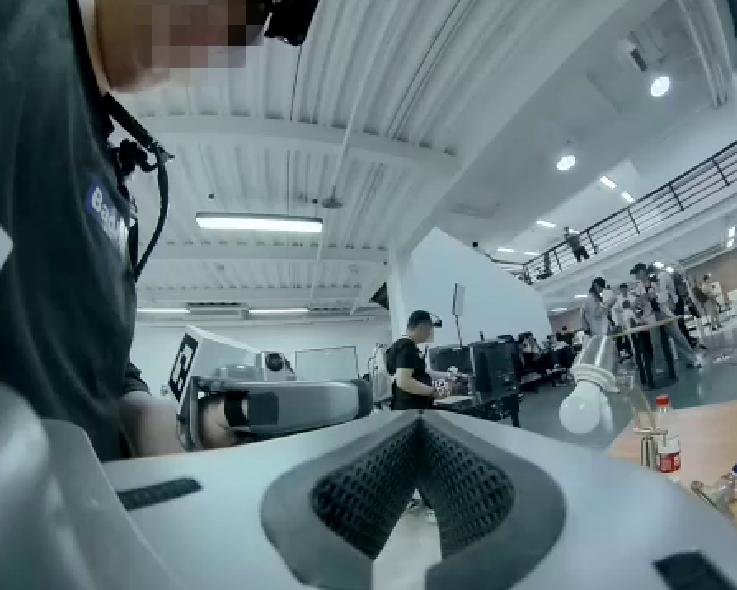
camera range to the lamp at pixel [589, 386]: 0.2 m
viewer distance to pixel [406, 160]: 1.8 m
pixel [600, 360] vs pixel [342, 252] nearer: Pixel [600, 360]
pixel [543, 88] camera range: 1.0 m
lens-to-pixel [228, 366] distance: 0.2 m
